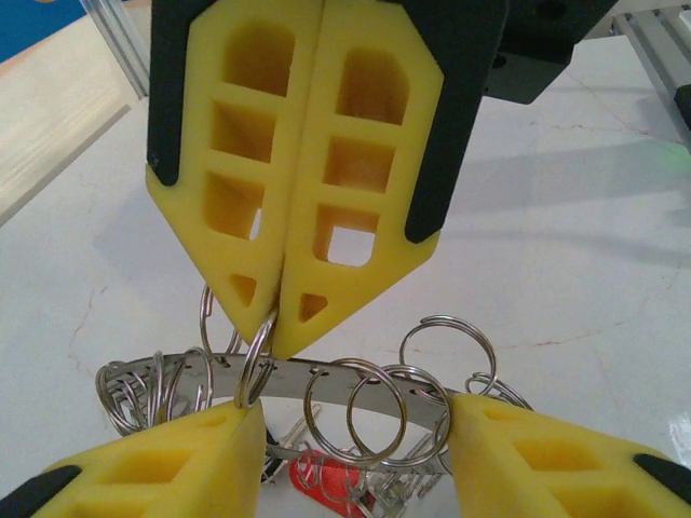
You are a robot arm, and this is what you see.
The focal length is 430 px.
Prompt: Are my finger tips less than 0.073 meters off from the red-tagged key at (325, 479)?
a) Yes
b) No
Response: b

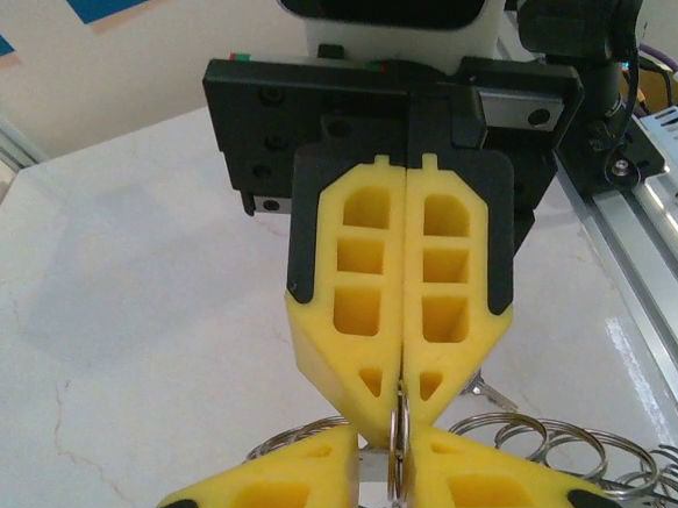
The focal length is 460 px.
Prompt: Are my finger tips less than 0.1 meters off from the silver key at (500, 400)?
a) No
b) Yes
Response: a

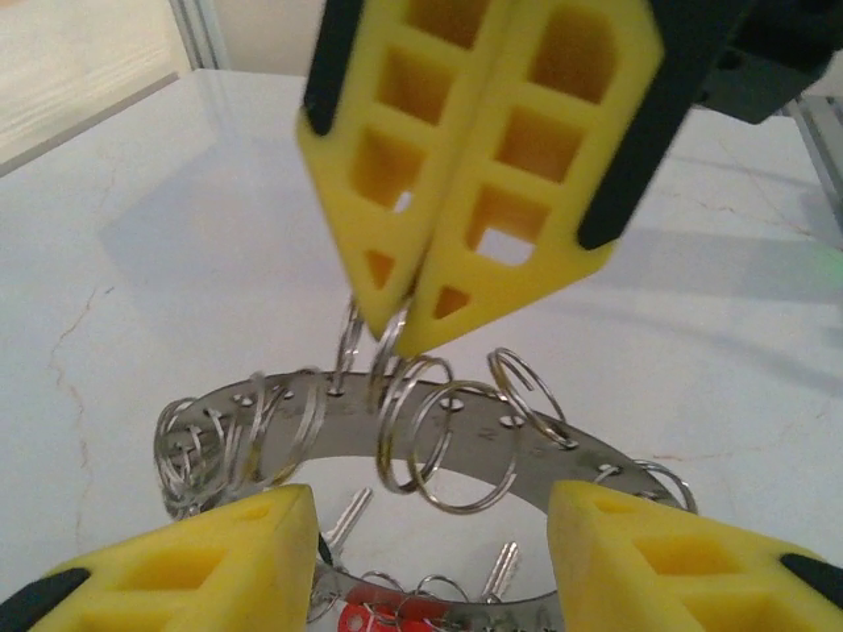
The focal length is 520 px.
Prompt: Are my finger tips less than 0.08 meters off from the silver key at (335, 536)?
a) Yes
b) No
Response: b

